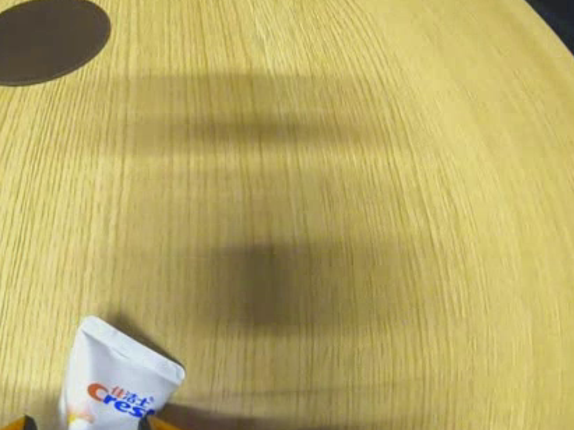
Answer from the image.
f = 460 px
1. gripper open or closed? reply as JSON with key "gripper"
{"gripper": "open"}
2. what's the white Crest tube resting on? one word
table
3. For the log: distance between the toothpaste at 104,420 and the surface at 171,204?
The Euclidean distance from the toothpaste at 104,420 to the surface at 171,204 measures 103 millimetres.
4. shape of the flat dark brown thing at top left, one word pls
circle
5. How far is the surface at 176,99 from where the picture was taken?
The camera is separated from the surface at 176,99 by 211 millimetres.
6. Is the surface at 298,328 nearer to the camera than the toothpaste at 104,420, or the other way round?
Measured from the camera, the closer of the toothpaste at 104,420 and the surface at 298,328 is the toothpaste at 104,420.
